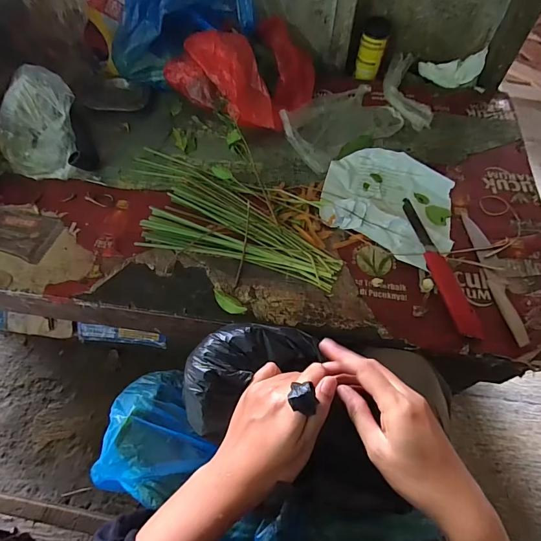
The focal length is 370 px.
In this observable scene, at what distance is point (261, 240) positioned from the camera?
0.562 m

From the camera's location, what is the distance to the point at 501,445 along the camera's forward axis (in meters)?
1.012

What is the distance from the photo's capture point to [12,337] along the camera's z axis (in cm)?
117.7

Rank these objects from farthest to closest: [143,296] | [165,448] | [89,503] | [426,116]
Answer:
[89,503]
[426,116]
[143,296]
[165,448]

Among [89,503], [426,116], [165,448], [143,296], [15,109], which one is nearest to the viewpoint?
[165,448]

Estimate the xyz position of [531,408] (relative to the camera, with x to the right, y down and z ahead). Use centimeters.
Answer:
(74.6, 39.5, 104.9)

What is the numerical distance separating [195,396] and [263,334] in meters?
0.094

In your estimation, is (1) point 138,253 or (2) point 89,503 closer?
(1) point 138,253

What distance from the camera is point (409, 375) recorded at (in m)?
0.472

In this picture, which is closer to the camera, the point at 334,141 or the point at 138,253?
the point at 138,253

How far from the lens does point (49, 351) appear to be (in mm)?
1132

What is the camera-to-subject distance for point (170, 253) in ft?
1.826

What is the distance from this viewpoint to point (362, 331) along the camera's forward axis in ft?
1.645

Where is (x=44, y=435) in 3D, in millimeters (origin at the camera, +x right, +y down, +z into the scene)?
(-638, 465, 1036)

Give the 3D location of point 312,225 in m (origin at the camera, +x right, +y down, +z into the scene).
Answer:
(0.067, -0.071, 0.580)

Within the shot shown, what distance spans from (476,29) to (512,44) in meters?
0.083

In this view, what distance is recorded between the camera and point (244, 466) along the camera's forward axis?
306mm

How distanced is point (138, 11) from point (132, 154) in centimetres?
25.0

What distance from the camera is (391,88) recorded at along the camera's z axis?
72.5 cm

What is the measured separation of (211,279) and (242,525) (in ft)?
0.983

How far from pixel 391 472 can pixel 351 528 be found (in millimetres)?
112

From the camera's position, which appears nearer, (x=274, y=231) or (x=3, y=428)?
(x=274, y=231)

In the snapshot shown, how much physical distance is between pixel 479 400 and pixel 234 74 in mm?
1086
